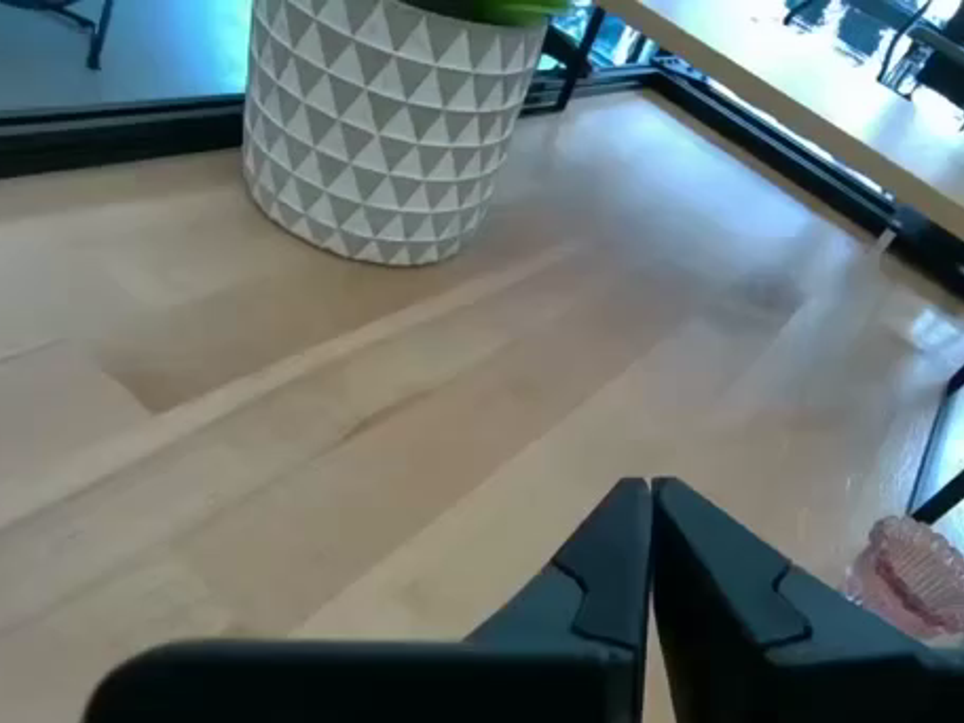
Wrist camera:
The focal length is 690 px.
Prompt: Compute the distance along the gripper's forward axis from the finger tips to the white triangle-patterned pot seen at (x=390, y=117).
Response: I'd say 21.7 centimetres.

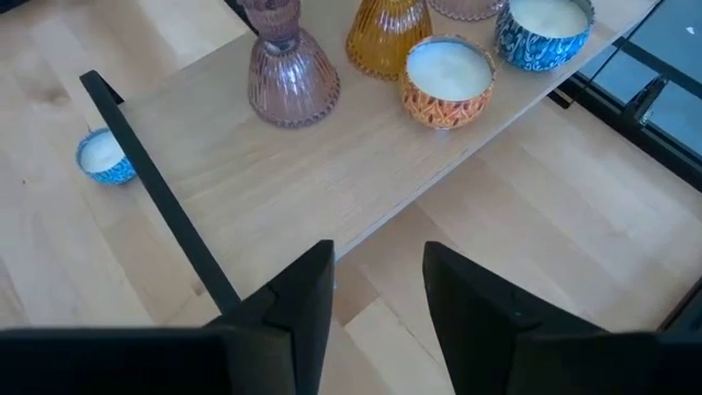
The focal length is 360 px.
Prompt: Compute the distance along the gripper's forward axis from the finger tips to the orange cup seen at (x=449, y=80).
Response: I'd say 14.4 centimetres.

